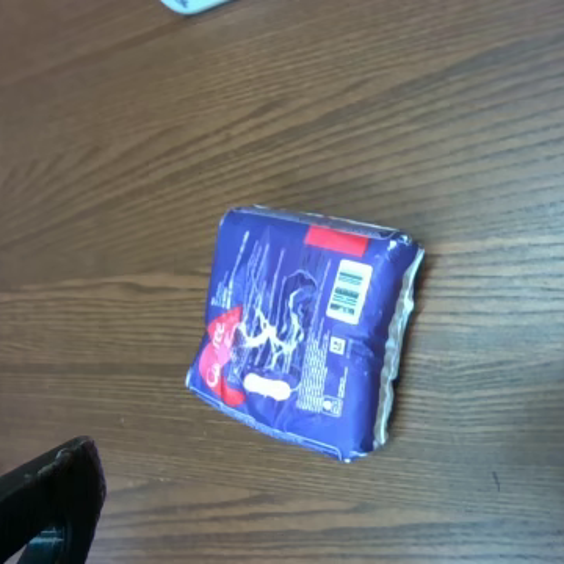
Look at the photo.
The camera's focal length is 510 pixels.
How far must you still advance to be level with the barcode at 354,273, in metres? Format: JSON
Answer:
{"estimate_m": 0.187}
